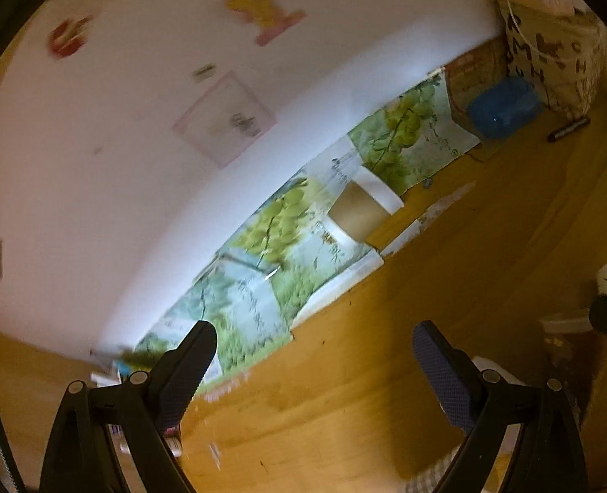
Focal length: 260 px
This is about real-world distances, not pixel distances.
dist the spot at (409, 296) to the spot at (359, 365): 103 millimeters.
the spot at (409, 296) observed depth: 279 millimeters.
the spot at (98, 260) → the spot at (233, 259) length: 179 millimeters.
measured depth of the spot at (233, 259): 335 millimeters.
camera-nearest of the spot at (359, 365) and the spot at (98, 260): The spot at (98, 260).
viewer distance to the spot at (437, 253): 275 millimeters.
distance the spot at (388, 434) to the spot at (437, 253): 232 millimeters.
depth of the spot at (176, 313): 372 millimeters.
